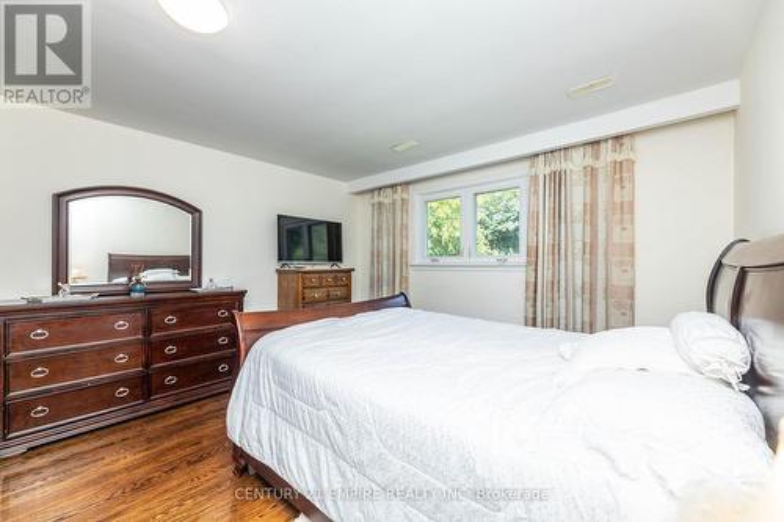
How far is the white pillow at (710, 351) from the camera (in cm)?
98.9
